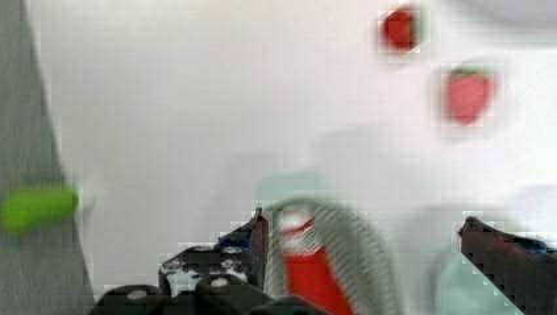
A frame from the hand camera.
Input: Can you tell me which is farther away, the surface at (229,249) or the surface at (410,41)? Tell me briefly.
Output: Farther: the surface at (410,41)
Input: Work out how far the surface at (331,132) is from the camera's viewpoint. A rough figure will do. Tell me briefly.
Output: Close to 44 centimeters.
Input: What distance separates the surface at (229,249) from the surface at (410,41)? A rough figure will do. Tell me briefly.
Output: Just about 39 centimeters.
